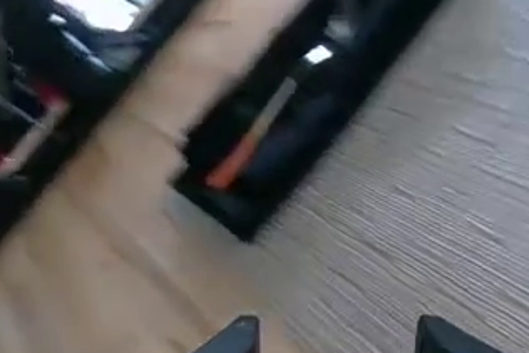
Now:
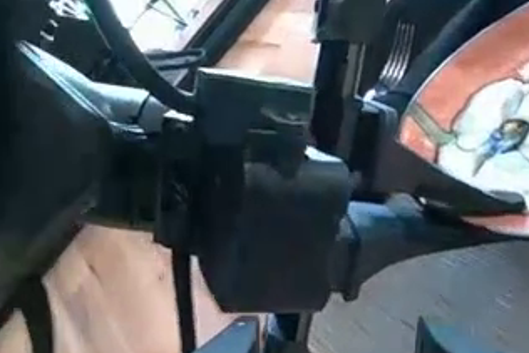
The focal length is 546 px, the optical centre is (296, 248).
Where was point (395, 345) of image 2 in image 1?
[346, 324]
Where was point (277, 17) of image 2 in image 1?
out of view
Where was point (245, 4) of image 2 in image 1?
out of view
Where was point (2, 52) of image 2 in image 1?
moved
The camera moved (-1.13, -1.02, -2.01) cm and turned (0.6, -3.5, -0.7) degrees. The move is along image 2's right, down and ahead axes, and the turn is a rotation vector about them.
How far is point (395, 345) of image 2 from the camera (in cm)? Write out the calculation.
Match in image 1: (346, 324)
Lens distortion: small
Corrected for the turn = (346, 324) rotated by (-0.6, 3.5, 0.7) degrees = (379, 331)
Disparity in x = 379 − 395 = -16 px
Pixels from centre = 379 − 296 = 83 px
Depth = (focal length × move right − pixels from centre × move ahead) ÷ disparity = (546 × (-1.13) − 83 × (-2.01)) ÷ (-16) = (-616.98 − (-166.83)) ÷ (-16) = -450.15 ÷ (-16) = 28.1 cm
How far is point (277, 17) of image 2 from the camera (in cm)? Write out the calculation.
Match in image 1: out of view, so can't triangulate
Depth by eye ≈ 60.7 cm
